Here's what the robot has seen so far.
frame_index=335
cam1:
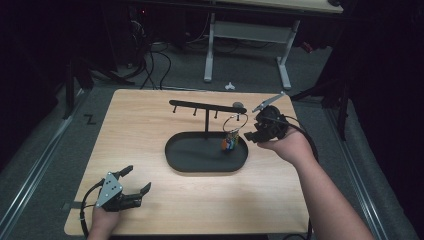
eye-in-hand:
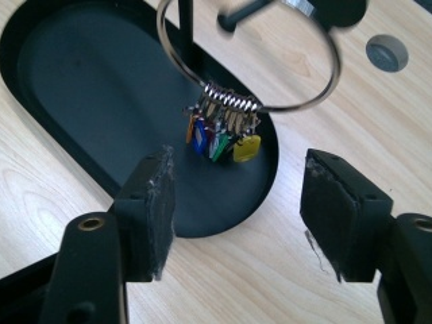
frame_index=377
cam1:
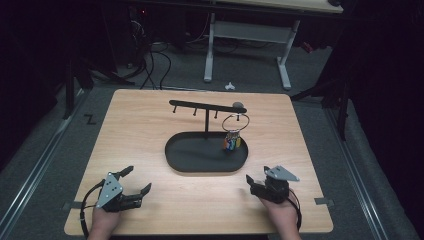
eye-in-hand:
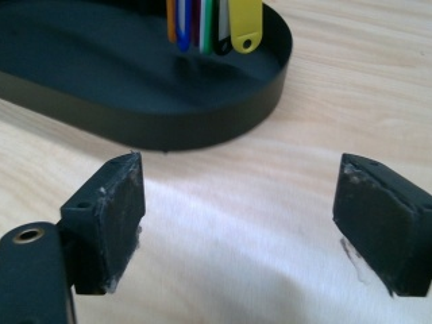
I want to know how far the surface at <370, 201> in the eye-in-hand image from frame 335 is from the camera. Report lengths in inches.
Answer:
~2.7 inches
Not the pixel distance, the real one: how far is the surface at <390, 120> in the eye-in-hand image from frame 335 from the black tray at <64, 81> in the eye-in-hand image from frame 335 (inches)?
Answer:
~13.5 inches
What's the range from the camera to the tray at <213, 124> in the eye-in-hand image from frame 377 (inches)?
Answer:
~6.1 inches
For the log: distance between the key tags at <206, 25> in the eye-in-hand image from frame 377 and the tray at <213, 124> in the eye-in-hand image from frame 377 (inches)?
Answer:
~3.0 inches
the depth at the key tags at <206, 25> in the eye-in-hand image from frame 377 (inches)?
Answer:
~7.5 inches
